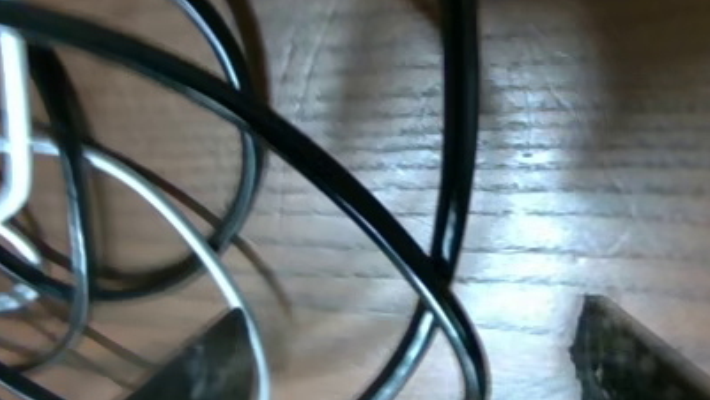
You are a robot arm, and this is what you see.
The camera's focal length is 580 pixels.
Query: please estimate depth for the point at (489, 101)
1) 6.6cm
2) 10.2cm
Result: 2
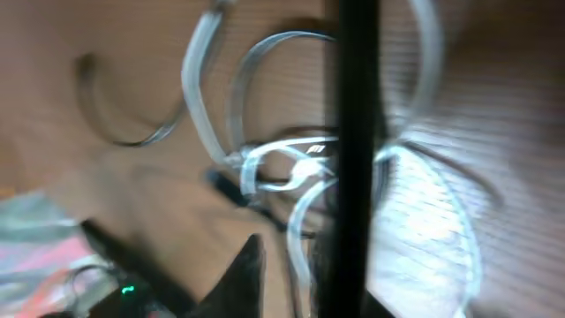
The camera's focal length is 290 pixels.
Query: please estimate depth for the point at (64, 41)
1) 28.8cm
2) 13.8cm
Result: 1
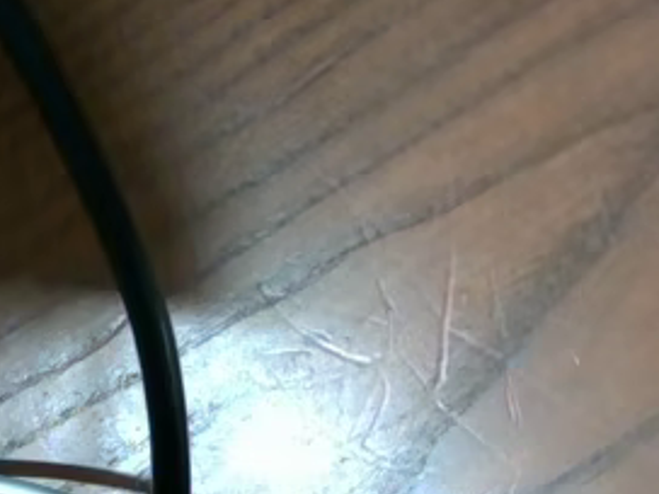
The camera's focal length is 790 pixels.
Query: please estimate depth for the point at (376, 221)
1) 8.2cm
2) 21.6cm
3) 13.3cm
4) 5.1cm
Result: 3
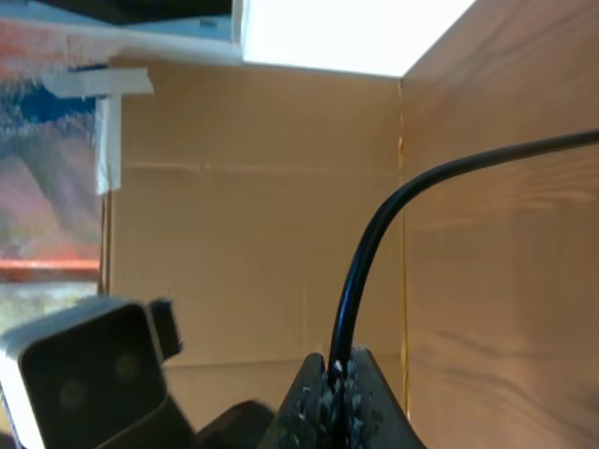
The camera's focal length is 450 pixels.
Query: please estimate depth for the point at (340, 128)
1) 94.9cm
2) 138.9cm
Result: 1
